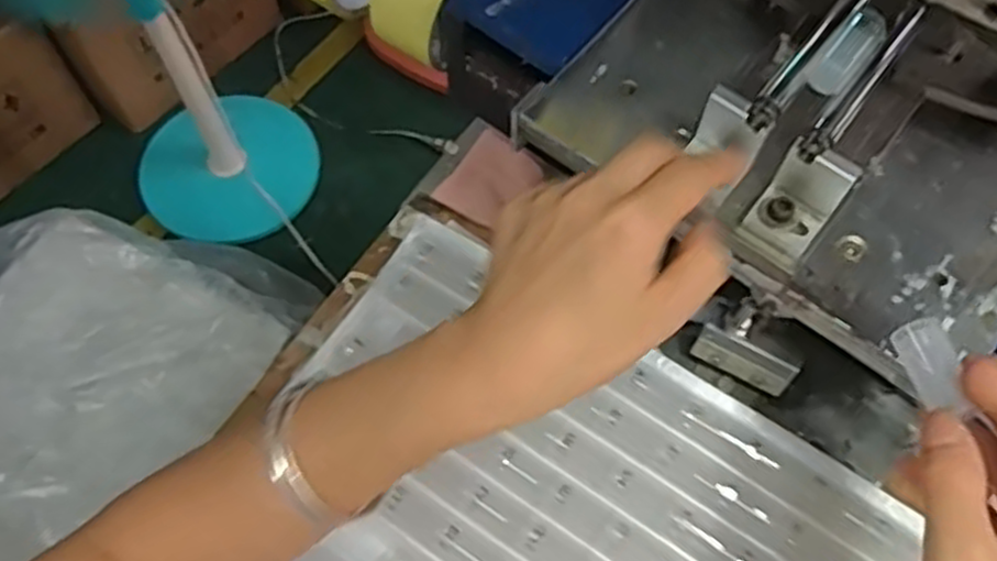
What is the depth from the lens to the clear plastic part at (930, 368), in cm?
30.5
